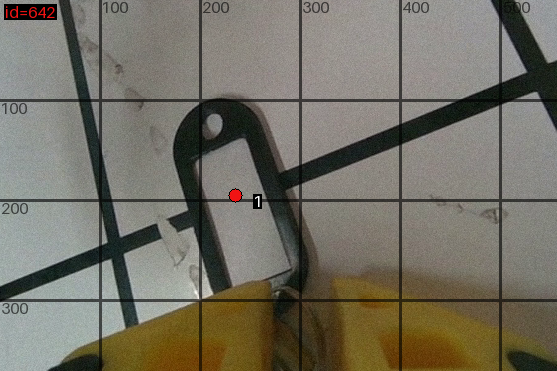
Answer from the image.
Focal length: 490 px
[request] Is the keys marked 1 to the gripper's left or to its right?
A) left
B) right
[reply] A)
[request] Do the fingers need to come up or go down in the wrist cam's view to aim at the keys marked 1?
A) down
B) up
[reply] B)
